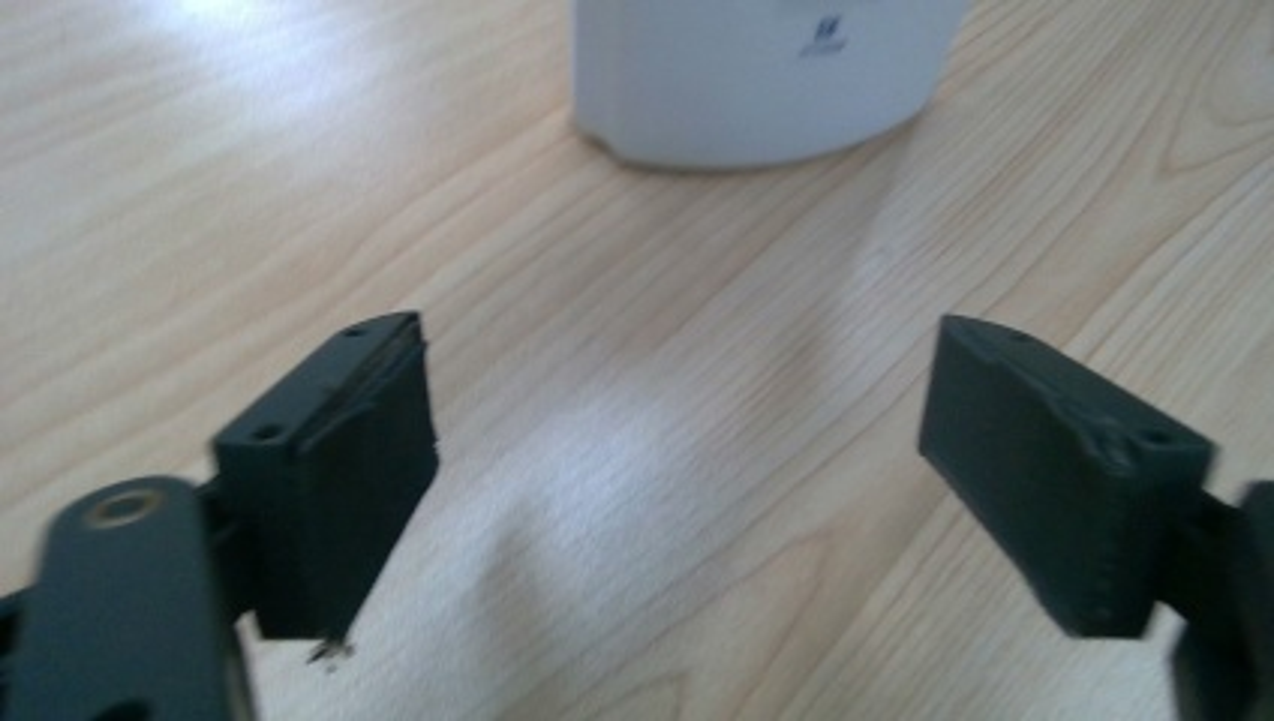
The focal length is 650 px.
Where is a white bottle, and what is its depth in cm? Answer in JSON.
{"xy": [767, 73], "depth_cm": 15.1}
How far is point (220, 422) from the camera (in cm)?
14.4
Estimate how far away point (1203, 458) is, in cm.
6.5
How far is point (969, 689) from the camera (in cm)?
11.9
